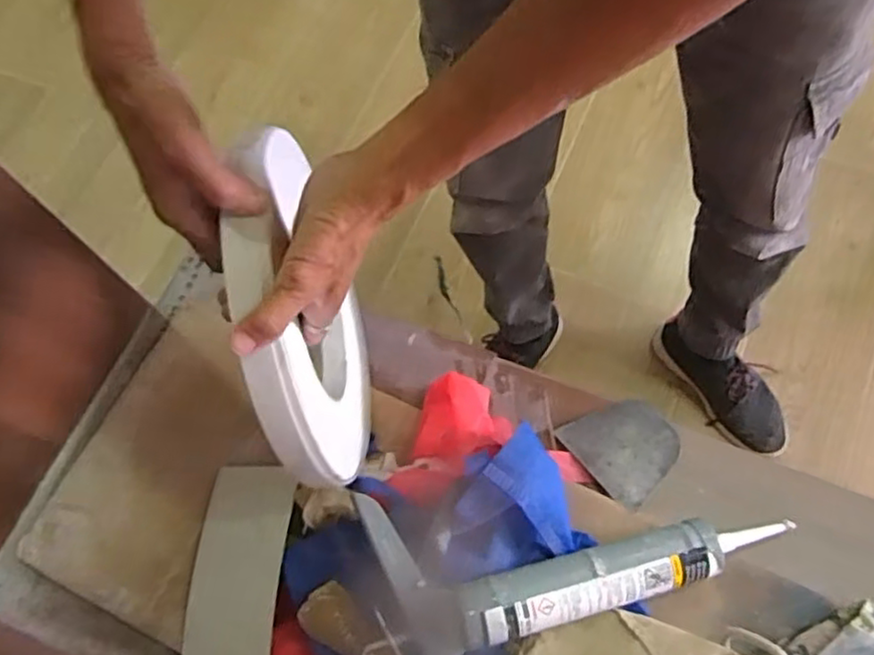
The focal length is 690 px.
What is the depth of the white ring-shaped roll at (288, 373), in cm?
54.7
